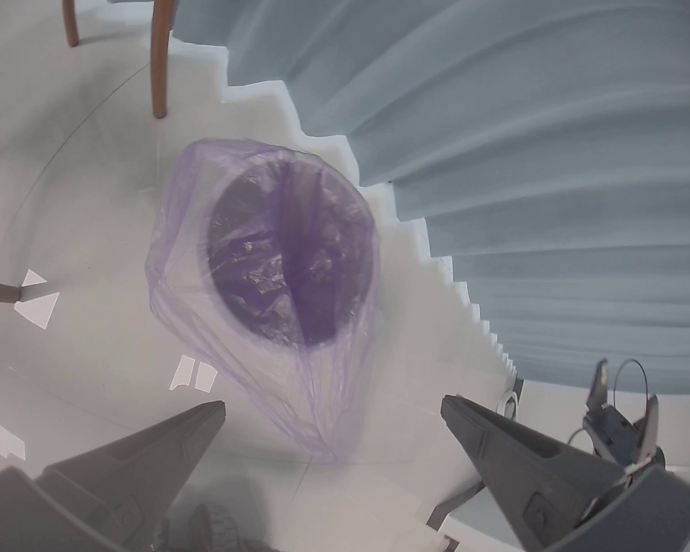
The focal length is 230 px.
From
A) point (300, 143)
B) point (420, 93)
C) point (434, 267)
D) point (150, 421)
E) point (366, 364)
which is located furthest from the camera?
point (434, 267)

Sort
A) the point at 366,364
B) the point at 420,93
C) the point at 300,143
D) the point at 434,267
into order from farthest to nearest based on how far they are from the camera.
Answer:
the point at 434,267
the point at 366,364
the point at 300,143
the point at 420,93

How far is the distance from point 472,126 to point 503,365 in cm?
179.8

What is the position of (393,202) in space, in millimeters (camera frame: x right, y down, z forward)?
(150, -225, 693)

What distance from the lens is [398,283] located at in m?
0.709

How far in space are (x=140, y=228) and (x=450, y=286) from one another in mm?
995

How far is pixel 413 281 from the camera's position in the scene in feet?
2.516

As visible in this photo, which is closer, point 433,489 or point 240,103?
point 240,103

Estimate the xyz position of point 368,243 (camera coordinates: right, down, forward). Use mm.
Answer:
(31, -43, 308)

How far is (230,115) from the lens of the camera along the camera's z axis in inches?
16.31

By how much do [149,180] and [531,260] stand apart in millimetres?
994

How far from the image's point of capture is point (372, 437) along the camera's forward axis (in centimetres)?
62.0

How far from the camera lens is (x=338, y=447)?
541mm

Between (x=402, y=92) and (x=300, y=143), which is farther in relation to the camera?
(x=300, y=143)

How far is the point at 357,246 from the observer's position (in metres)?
0.311

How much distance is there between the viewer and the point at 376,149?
0.504 metres

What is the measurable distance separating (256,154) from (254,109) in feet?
1.219

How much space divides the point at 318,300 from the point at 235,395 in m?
0.291

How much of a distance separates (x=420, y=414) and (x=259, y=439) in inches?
24.30

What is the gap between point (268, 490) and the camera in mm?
402

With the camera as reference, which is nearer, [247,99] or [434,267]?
[247,99]

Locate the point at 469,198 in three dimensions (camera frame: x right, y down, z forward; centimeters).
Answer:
(28.8, -18.1, 49.2)

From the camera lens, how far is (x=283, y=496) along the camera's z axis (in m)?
0.420
